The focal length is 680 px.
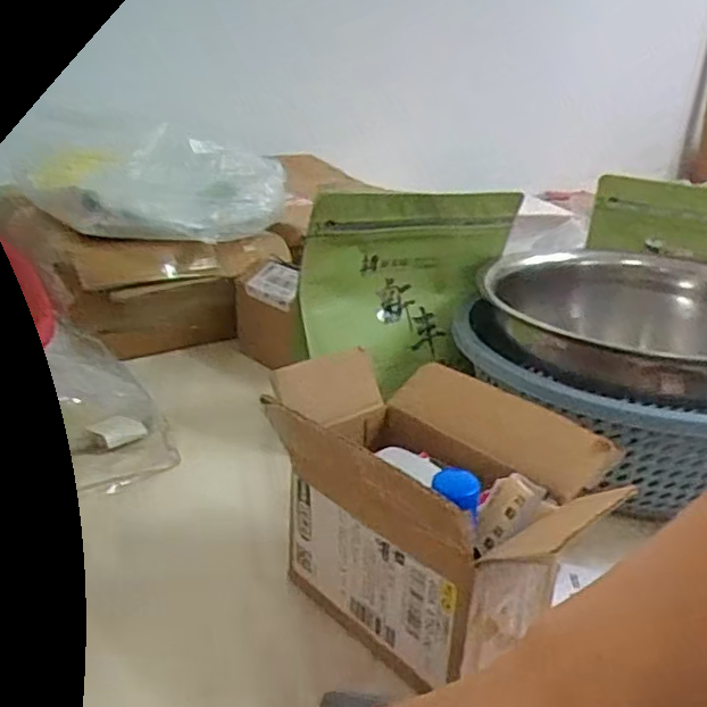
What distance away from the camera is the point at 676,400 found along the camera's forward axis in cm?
48.6

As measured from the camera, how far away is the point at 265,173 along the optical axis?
758 millimetres

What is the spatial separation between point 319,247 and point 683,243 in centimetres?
40.0

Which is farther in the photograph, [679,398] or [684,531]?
[679,398]

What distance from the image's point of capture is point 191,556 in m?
0.484

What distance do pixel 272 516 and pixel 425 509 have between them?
0.241 metres

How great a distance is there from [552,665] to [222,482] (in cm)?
37.4

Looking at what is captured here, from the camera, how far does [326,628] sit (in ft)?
1.385

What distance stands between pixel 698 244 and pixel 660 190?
7.0 centimetres

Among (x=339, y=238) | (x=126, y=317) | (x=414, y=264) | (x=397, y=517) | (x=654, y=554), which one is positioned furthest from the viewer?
(x=126, y=317)

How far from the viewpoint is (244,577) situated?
0.469 meters

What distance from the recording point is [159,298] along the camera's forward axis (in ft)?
2.352

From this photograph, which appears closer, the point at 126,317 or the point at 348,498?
the point at 348,498

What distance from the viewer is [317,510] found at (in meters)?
0.405

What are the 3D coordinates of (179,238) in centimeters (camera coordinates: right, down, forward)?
(-18.7, -12.4, 72.8)

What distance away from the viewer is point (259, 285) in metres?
0.730

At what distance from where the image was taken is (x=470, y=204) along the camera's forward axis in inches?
23.99

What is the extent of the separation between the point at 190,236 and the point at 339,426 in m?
0.363

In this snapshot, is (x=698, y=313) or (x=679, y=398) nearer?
(x=679, y=398)

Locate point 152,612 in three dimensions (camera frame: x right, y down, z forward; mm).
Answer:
(-129, 167, 438)

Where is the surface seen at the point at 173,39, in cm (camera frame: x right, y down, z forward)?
(-17.6, -30.7, 66.3)

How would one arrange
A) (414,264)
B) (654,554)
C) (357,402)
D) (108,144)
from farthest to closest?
(108,144) → (414,264) → (357,402) → (654,554)

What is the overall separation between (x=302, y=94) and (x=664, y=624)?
0.739m
